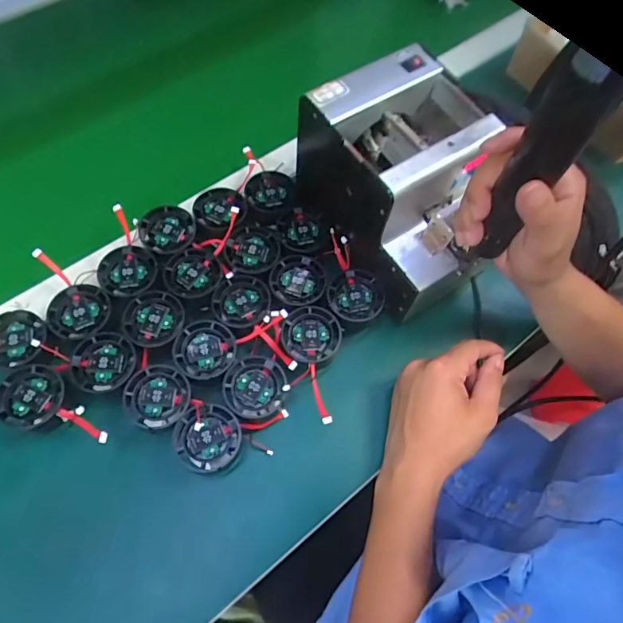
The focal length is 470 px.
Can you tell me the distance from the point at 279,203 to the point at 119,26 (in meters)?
0.62

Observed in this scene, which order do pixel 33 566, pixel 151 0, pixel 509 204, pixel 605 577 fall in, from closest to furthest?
pixel 605 577 → pixel 509 204 → pixel 33 566 → pixel 151 0

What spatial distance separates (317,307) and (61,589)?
1.000ft

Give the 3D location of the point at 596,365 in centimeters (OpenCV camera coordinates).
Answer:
(26.2, 4.9, 43.2)

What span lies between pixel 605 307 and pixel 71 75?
45.44 inches

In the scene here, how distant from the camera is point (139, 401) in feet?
1.26

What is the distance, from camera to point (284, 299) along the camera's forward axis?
1.412 ft

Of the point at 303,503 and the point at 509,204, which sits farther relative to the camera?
the point at 303,503

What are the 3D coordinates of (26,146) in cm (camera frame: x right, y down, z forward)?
(-81.1, -47.1, 133.7)

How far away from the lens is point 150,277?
432 mm

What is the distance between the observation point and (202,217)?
0.47 metres

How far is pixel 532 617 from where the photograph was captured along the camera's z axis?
9.13 inches

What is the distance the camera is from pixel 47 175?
141.1 centimetres

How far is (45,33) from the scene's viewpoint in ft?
3.21

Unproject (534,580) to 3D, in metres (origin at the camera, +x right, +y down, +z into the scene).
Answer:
(0.117, 0.141, 0.246)

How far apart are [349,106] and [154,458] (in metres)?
0.34

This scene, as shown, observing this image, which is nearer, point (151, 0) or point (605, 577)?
point (605, 577)

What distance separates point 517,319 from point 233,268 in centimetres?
28.7

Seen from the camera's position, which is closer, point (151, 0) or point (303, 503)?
point (303, 503)

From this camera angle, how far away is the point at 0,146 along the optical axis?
1.35 meters

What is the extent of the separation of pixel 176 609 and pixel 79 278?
0.30m

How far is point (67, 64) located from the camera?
102.8cm

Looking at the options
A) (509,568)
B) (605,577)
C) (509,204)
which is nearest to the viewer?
(605,577)
